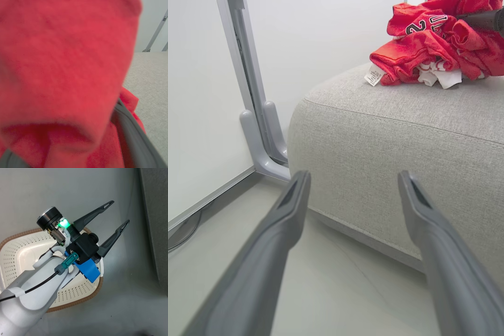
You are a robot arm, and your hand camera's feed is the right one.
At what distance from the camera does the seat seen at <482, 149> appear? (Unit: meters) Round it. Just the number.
0.25

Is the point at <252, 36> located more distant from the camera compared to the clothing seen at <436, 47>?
Yes.

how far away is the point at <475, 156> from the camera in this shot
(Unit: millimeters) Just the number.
250

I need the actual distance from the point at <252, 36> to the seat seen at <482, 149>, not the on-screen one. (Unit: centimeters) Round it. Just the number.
58

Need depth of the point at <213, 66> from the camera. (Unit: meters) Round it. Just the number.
0.52

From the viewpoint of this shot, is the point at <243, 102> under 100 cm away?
Yes.

